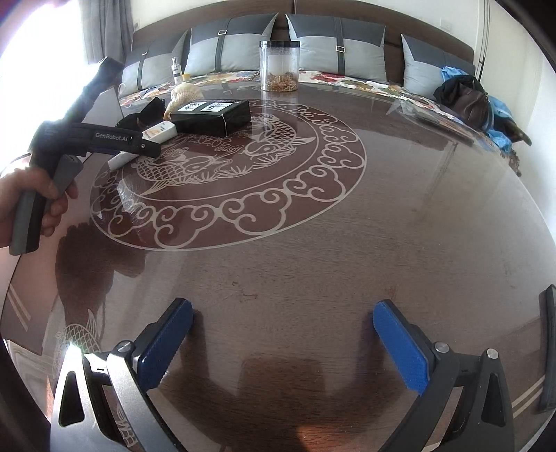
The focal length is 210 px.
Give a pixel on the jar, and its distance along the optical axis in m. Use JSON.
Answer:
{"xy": [279, 66], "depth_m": 0.336}

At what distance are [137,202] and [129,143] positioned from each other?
0.065 meters

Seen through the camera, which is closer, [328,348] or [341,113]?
[328,348]

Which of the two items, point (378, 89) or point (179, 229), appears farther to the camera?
point (378, 89)

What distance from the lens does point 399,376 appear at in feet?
0.290

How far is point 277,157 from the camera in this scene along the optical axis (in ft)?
0.675

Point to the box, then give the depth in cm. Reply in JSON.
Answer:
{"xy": [213, 116], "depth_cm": 21.5}

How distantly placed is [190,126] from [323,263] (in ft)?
0.806

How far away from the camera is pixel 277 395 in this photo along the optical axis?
87 millimetres

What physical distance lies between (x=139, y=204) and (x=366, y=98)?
1.551 ft

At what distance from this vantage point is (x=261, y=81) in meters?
0.377

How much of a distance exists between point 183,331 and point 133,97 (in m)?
1.437

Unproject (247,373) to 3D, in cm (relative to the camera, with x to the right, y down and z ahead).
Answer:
(-1.7, 6.9, 9.4)

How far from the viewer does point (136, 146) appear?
17.4 centimetres

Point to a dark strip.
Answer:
[548, 351]

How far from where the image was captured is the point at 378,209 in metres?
0.164

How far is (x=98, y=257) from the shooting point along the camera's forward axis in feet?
0.438

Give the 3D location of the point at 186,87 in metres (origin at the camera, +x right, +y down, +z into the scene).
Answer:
(-0.159, -0.253, 0.266)

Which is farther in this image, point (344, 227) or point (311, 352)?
point (344, 227)

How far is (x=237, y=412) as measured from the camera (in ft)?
0.263

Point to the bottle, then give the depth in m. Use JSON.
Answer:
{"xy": [158, 134], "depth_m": 0.226}
